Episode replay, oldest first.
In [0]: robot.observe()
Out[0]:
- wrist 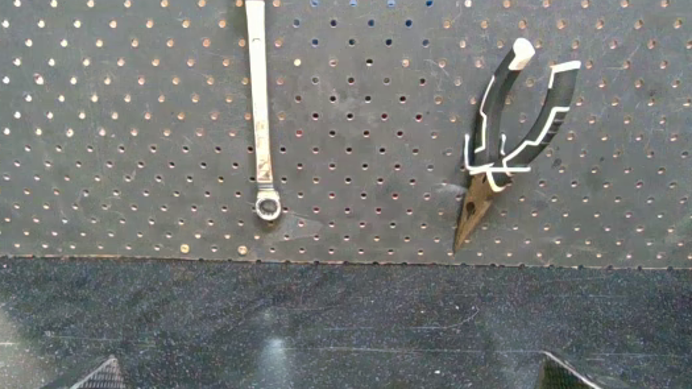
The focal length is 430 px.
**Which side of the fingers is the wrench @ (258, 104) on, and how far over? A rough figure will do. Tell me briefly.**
About 6 cm to the left.

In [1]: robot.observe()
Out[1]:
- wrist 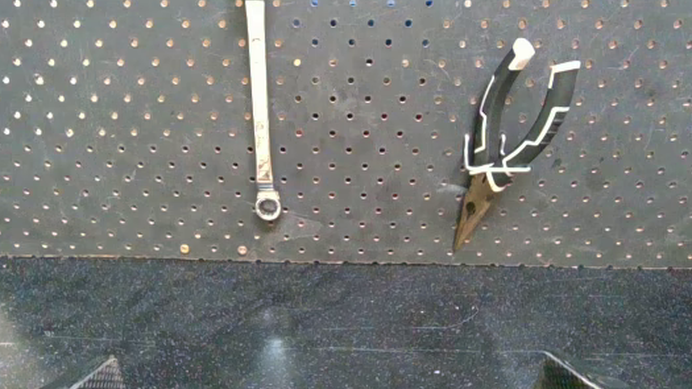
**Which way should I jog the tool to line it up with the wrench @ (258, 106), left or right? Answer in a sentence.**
The answer is left.

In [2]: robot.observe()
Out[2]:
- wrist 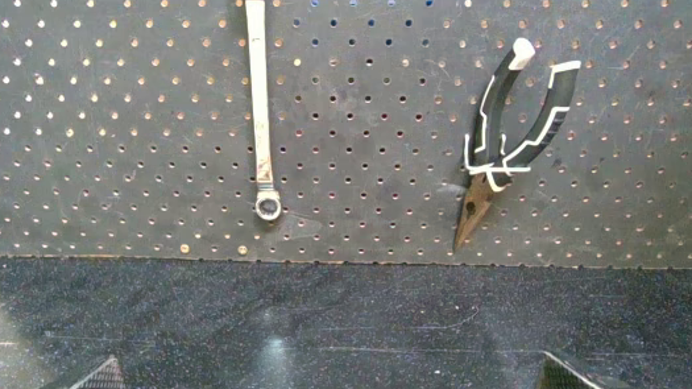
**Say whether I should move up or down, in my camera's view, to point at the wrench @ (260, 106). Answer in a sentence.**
Nudge it up.

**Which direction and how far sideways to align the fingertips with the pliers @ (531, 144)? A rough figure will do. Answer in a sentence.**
That's 13 cm to the right.

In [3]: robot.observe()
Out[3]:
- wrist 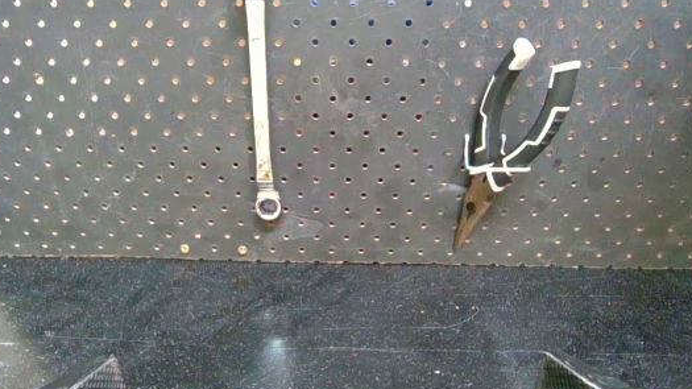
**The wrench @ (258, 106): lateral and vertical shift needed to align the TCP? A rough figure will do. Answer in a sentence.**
Shift 6 cm to the left and 1 cm up.

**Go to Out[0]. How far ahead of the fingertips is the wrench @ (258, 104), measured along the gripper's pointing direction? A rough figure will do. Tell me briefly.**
25 cm from the fingertips.

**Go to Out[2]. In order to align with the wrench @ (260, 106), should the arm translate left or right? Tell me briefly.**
Looks like left.

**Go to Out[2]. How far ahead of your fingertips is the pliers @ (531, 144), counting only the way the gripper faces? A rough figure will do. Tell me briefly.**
About 22 cm.

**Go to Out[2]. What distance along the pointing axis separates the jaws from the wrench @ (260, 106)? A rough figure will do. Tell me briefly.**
Roughly 25 cm ahead of the tips.

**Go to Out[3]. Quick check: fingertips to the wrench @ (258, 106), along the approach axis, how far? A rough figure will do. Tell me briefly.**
About 25 cm.

